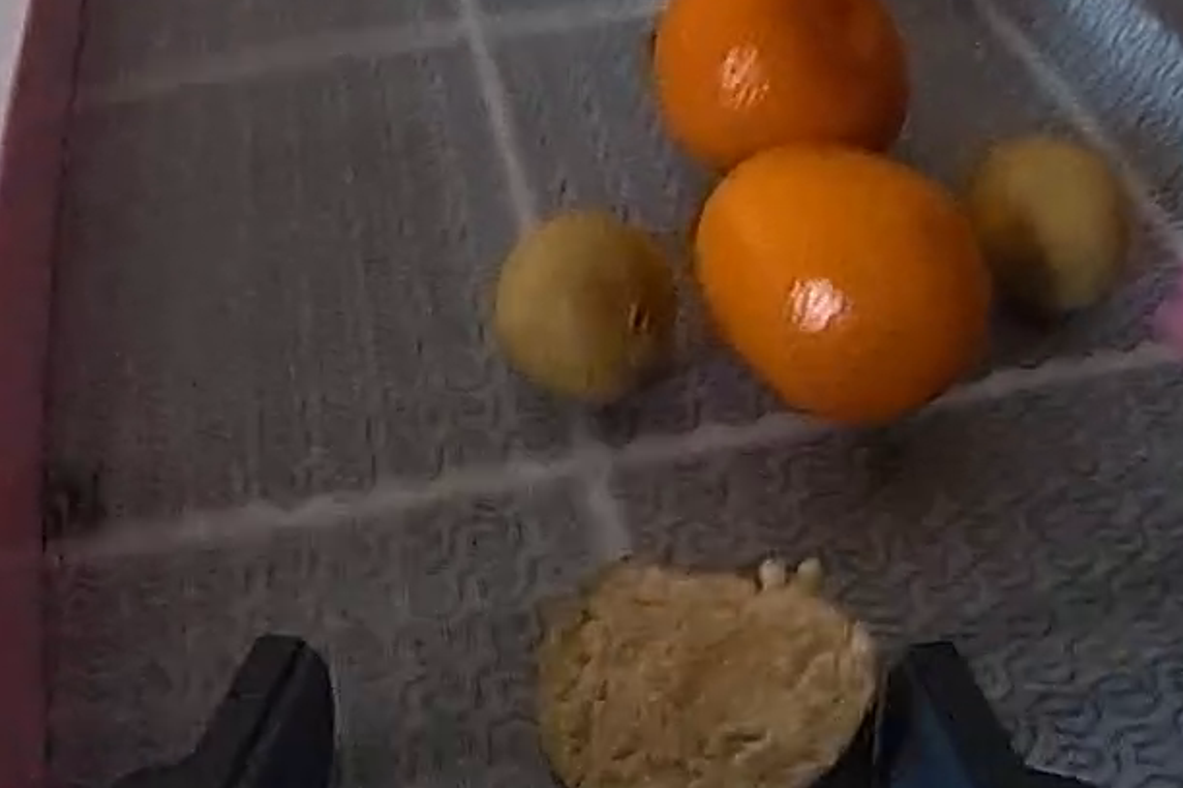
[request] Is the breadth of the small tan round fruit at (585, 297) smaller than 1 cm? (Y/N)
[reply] N
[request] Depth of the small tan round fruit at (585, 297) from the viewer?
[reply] Approx. 5.8 in
